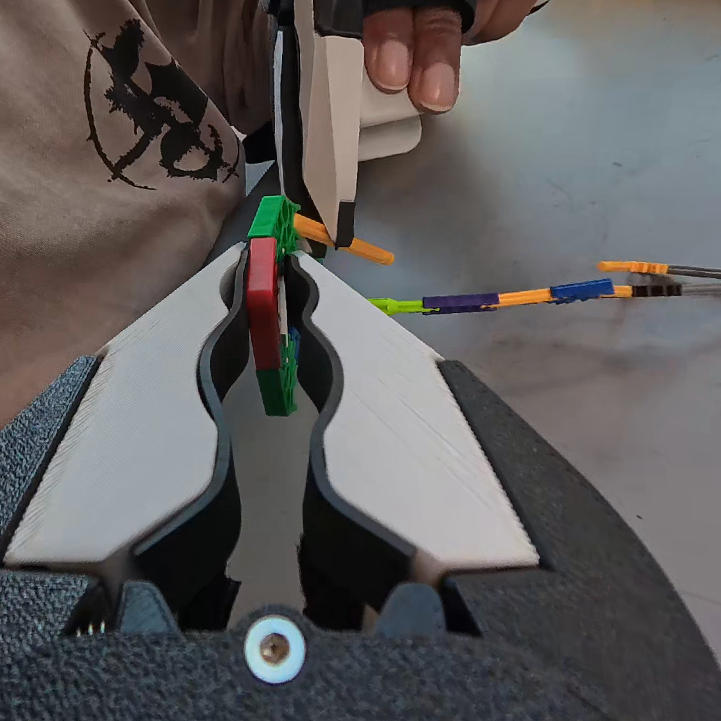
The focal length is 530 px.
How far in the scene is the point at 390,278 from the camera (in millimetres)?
289

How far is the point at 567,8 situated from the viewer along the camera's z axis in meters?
0.43

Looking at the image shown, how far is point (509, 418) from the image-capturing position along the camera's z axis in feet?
0.30

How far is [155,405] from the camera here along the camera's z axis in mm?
83

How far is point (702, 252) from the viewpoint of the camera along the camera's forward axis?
23.4cm

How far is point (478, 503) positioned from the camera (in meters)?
0.08

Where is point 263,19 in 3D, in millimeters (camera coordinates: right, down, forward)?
(-77, -264, 378)

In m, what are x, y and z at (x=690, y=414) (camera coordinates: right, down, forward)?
(0.102, 0.015, 0.194)

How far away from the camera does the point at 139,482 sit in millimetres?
71

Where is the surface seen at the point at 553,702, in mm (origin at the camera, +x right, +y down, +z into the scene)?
(16, 30, 55)

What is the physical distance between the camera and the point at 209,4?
373 mm

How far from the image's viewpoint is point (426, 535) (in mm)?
71
